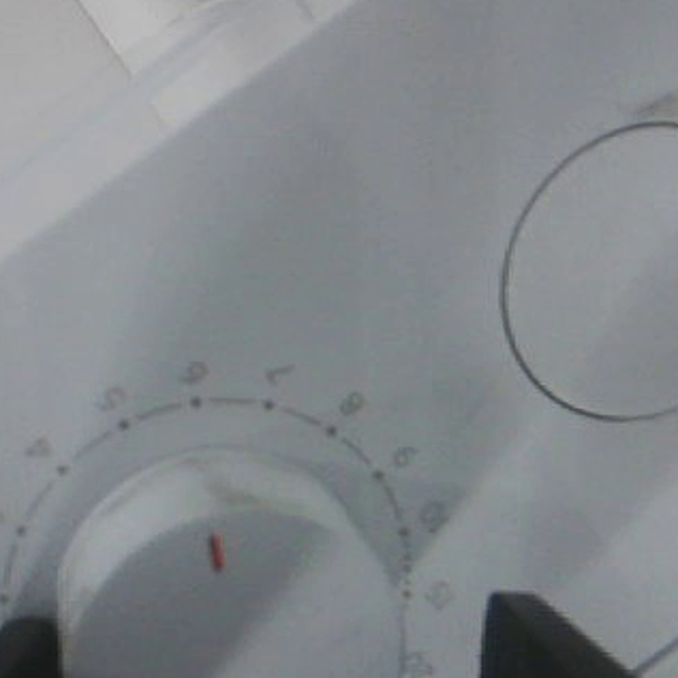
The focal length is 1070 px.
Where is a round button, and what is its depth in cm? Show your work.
Position in the image: (640, 287)
Edges: (642, 127), (642, 415)
Span in the image = 415 - 127 = 288 px
Real span ≈ 3.4 cm
Distance from the camera = focal length * real span / span in the image = 1070 * 3.4 / 288 = 12.6 cm
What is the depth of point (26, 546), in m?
0.12
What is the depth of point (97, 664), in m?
0.11
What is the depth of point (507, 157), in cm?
12.0
